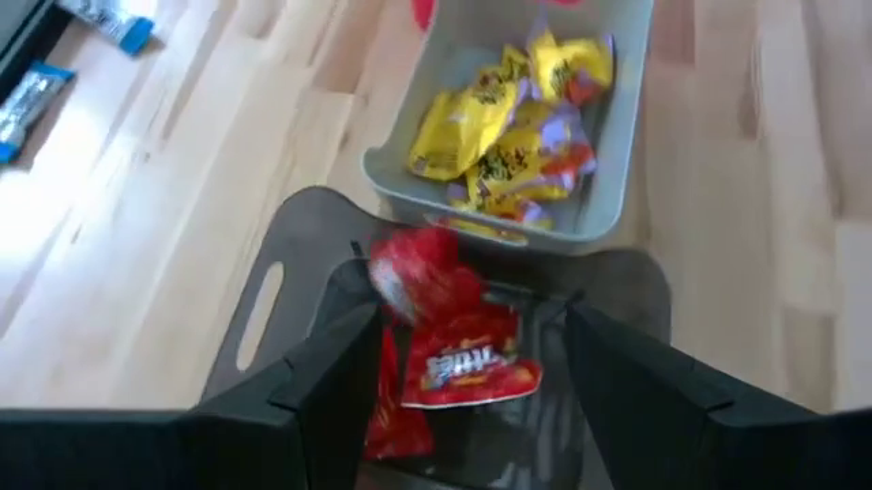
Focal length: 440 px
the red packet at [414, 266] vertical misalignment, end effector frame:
3.2 centimeters down
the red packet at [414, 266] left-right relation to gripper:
left
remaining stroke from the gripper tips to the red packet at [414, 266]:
11.7 centimeters
